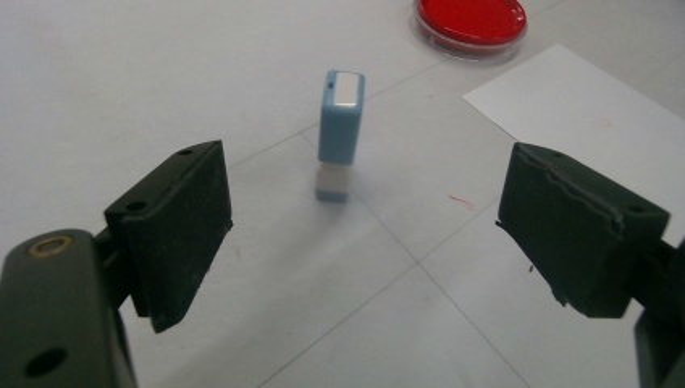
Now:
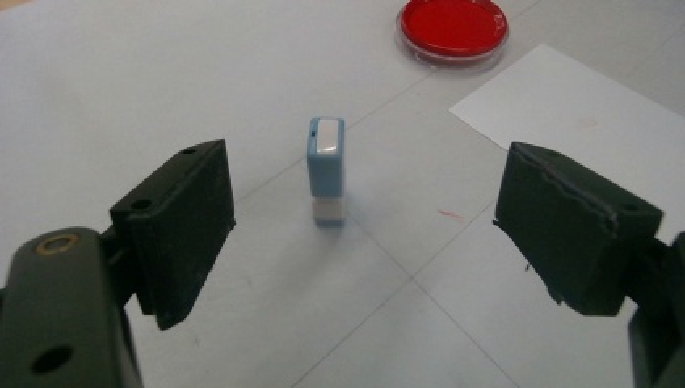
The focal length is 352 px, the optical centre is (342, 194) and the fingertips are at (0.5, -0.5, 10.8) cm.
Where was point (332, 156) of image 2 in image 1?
[351, 111]
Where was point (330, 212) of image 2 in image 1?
[336, 183]
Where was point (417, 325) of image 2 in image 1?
[422, 313]
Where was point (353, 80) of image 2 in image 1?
[365, 57]
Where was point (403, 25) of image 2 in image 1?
[419, 6]
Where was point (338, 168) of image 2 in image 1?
[355, 129]
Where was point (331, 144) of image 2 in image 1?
[350, 100]
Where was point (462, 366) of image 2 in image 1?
[469, 361]
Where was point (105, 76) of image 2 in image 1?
[96, 26]
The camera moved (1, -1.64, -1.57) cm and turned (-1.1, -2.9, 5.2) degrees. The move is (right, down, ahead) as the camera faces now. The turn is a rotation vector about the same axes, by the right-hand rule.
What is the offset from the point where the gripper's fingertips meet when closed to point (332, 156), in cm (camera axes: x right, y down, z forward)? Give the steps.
Match in image 1: (351, 111)
Lens distortion: small
Corrected for the turn = (351, 111) rotated by (1.1, 2.9, -5.2) degrees = (361, 102)
Parallax in y = 102 − 156 = -54 px
Pixels from centre = 102 − 194 = -92 px
Depth = (focal length × move down − pixels from centre × move ahead) / parallax = (352 × (-1.64) − (-92) × (-1.57)) / (-54) = (-577.28 − 144.44) / (-54) = -721.72 / (-54) = 13.4 cm
Right of the camera = (x − centre x) × depth / focal length = (332 − 342) × 13.4 / 352 = -0.4 cm
Down from the camera = (y − centre y) × depth / focal length = (156 − 194) × 13.4 / 352 = -1.4 cm
Offset = (right, down, depth) − fingertips = (-0.4, -1.4, 13.4) − (0.5, -0.5, 10.8) = (-0.9, -0.9, 2.6) cm
Between the fingers? no
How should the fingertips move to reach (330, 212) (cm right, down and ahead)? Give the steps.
Match in image 1: (336, 183)
Lens distortion: small
Corrected for the turn = (336, 183) rotated by (1.1, 2.9, -5.2) degrees = (353, 176)
Parallax in y = 176 − 212 = -36 px
Pixels from centre = 176 − 194 = -18 px
Depth = (focal length × move down − pixels from centre × move ahead) / parallax = (352 × (-1.64) − (-18) × (-1.57)) / (-36) = (-577.28 − 28.26) / (-36) = -605.54 / (-36) = 16.8 cm
Right of the camera = (x − centre x) × depth / focal length = (330 − 342) × 16.8 / 352 = -0.6 cm
Down from the camera = (y − centre y) × depth / focal length = (212 − 194) × 16.8 / 352 = 0.9 cm
Offset = (right, down, depth) − fingertips = (-0.6, 0.9, 16.8) − (0.5, -0.5, 10.8) = (-1.1, 1.4, 6.0) cm
Between the fingers? no
